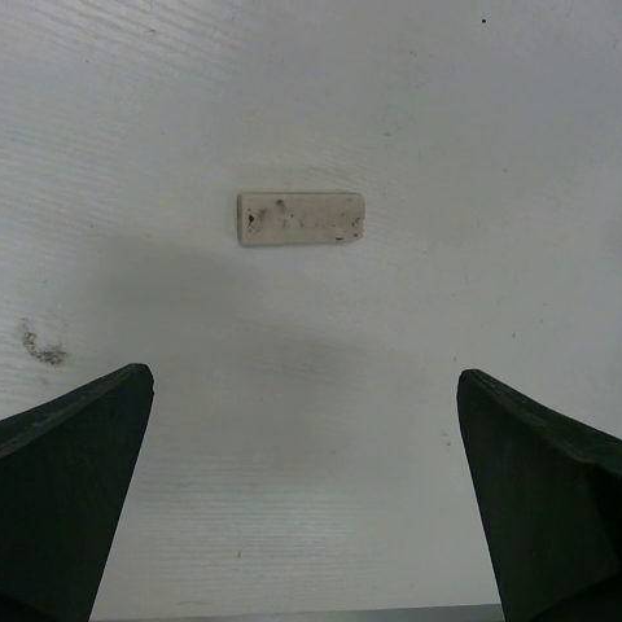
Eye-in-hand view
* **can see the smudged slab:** yes
